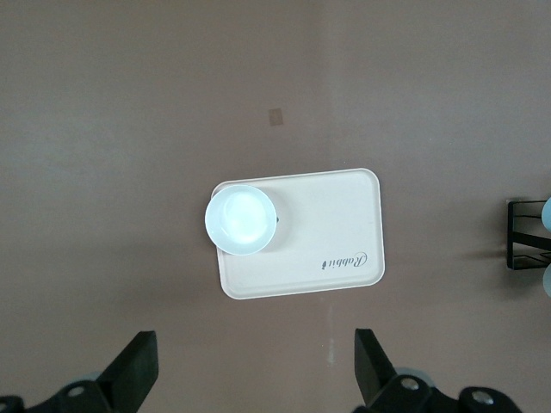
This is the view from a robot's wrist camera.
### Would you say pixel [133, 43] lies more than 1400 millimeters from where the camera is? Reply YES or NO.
NO

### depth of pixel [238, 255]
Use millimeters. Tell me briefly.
About 568 millimeters from the camera.

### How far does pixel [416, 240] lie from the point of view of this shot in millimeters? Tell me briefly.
It's 625 millimeters away.

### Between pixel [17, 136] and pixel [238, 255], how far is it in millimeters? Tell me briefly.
About 442 millimeters apart.

